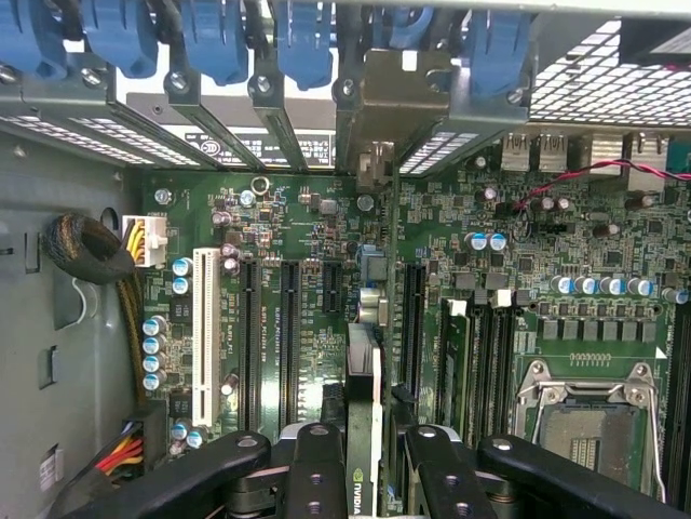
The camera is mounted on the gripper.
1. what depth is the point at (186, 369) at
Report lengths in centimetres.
21.4 centimetres.
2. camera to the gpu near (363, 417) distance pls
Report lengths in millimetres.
128 millimetres.
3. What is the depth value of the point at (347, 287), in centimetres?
21.4 centimetres.
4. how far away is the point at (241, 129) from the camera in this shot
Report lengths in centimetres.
13.2 centimetres.
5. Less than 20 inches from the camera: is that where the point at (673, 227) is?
Yes.
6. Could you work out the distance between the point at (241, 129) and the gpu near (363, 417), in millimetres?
96 millimetres.
